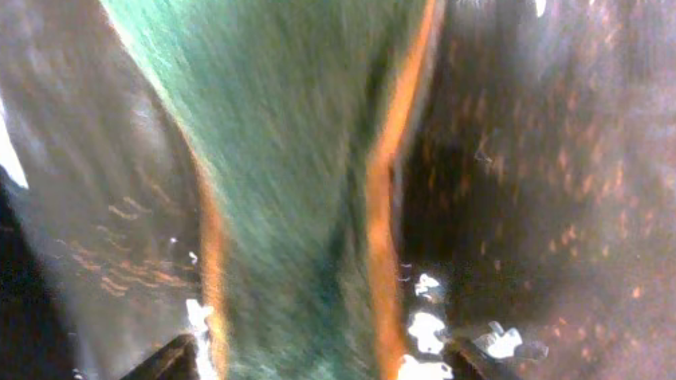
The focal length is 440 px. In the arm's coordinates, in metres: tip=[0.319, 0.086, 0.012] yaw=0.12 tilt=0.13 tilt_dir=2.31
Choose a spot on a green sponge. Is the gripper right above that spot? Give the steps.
Green sponge: pixel (295, 228)
Going straight down, the gripper lands at: (323, 320)
Gap right in the image ≈ -0.007 m
Gap up in the image ≈ 0.024 m
Image right, in the arm's axes = (cos(yaw), sin(yaw)) = (cos(0.12), sin(0.12)) = (0.993, 0.120)
Image up, in the arm's axes = (-sin(yaw), cos(yaw)) = (-0.120, 0.993)
Move = gap right * image right + gap up * image up = -0.007 * (0.993, 0.120) + 0.024 * (-0.120, 0.993) = (-0.010, 0.023) m
New position = tip + move = (0.319, 0.086) + (-0.010, 0.023) = (0.309, 0.109) m
Distance to move = sqrt((-0.010)^2 + 0.023^2) = 0.025 m
Lined up (within 0.02 m)? 0.025 >= 0.02, so no
